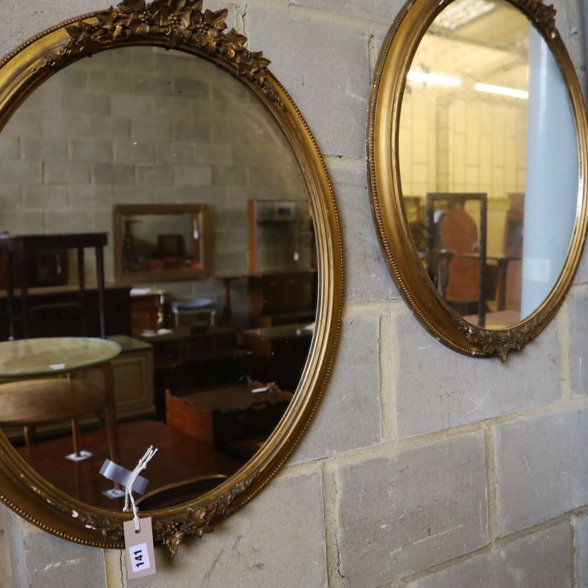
- Quick one: the concrete block seen at (x=468, y=380) or the auction lot tag seen at (x=139, y=549), which is farther out from the camera?
A. the auction lot tag
B. the concrete block
- B
- How much distance separates the camera from the mirror glass seen at (x=139, y=276)?
A. 7 feet
B. 3 feet
C. 5 feet
D. 2 feet
- C
- I'd like the distance from the camera to the white string.
A. 3 feet
B. 5 feet
- B
